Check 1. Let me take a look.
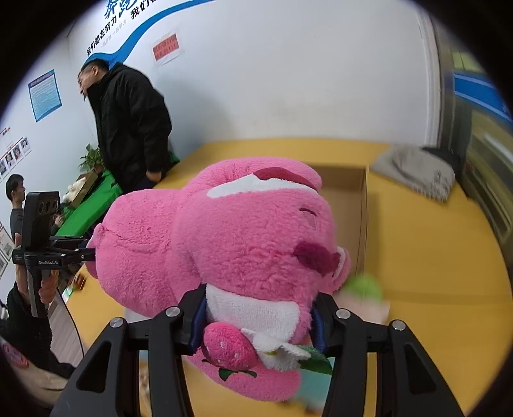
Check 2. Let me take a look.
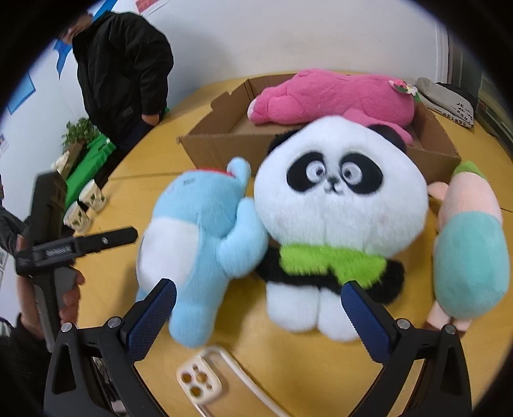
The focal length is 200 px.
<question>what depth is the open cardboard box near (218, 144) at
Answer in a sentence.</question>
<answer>The camera is 280 mm from the open cardboard box near (218, 144).</answer>
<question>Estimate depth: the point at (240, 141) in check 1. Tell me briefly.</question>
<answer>Estimated at 1036 mm.</answer>
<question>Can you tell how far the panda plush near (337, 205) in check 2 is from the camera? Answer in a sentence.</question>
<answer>The depth is 130 mm.</answer>
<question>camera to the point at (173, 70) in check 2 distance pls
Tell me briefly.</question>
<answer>Looks like 826 mm.</answer>
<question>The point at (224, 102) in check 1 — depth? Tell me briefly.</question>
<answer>922 mm from the camera.</answer>
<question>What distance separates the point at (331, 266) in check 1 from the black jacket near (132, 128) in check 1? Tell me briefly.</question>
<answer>Straight line: 915 mm.</answer>
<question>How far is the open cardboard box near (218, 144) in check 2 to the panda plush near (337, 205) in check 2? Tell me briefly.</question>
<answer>215 mm or so.</answer>
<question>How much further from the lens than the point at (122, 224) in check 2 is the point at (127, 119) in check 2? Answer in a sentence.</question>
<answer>I'd say 218 mm.</answer>
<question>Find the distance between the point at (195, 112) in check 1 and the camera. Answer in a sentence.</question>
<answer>The point at (195, 112) in check 1 sits about 1016 mm away.</answer>
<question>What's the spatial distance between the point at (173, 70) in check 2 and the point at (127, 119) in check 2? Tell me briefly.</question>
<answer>Somewhere around 544 mm.</answer>
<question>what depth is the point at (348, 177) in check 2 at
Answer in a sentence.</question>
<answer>I'd say 129 mm.</answer>
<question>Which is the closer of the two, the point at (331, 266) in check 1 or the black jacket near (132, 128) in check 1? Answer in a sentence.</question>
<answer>It's the point at (331, 266) in check 1.</answer>
